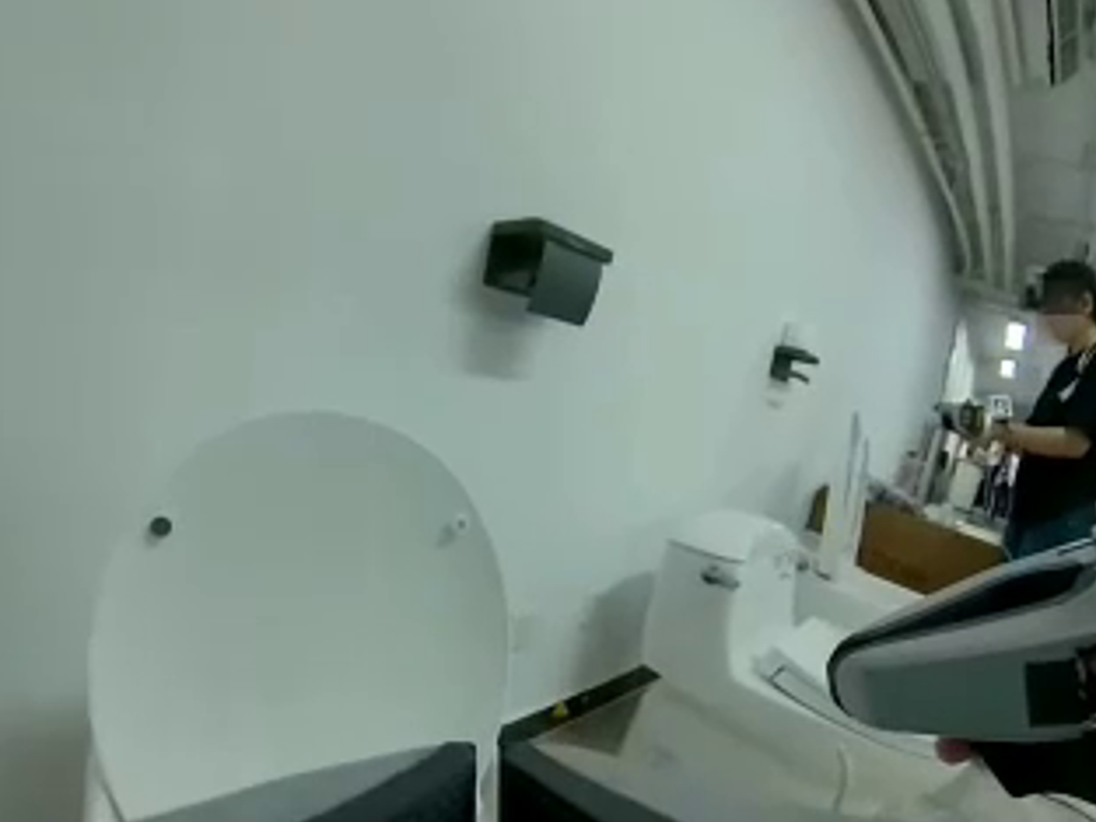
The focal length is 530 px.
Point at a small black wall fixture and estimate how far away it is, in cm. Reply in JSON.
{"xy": [537, 260], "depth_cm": 71.6}
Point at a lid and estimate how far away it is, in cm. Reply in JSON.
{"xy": [306, 606], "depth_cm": 42.1}
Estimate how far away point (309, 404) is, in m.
0.68
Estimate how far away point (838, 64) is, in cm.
131.6
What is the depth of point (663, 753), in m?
1.15
